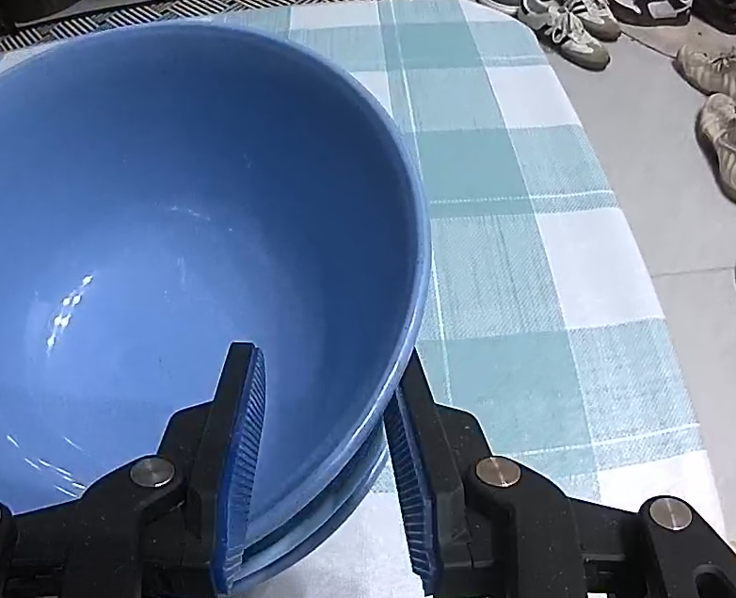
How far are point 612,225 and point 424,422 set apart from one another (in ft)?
0.855

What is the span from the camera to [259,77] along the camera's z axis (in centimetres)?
17.0

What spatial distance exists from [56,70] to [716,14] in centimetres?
164.8

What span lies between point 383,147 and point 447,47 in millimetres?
329

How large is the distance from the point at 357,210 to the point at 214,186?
63 mm

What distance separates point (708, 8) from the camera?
1237mm

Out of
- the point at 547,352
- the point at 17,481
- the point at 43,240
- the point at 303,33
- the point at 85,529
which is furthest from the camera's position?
the point at 303,33

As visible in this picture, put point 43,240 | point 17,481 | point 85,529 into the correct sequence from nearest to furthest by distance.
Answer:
point 85,529 < point 17,481 < point 43,240

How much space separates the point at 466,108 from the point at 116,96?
0.847 feet

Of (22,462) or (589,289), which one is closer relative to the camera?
(22,462)

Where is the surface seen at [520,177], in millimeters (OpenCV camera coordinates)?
(93, -71, 335)

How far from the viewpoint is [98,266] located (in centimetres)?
19.6

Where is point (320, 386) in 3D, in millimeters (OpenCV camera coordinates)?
(-13, 24, 158)

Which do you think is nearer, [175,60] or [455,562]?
[455,562]

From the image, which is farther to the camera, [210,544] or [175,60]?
[175,60]

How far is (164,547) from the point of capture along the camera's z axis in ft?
0.223

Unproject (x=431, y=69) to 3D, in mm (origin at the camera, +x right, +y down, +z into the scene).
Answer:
(50, -170, 404)

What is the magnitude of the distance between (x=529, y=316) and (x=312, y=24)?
319mm

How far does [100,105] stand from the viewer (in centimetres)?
18.0

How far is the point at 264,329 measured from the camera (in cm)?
18.0

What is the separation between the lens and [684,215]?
0.902m

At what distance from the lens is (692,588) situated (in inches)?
2.27

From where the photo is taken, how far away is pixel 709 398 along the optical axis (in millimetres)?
715
